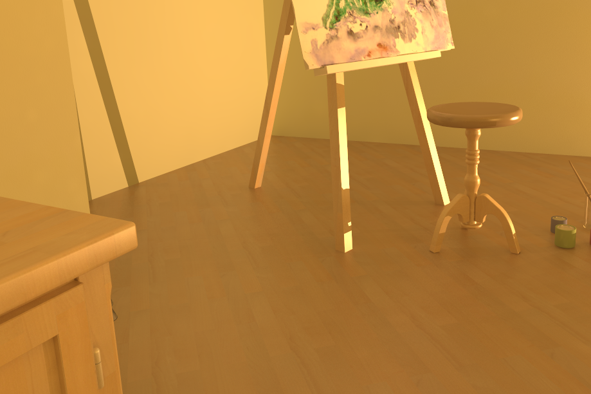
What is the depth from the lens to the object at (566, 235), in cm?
222.1
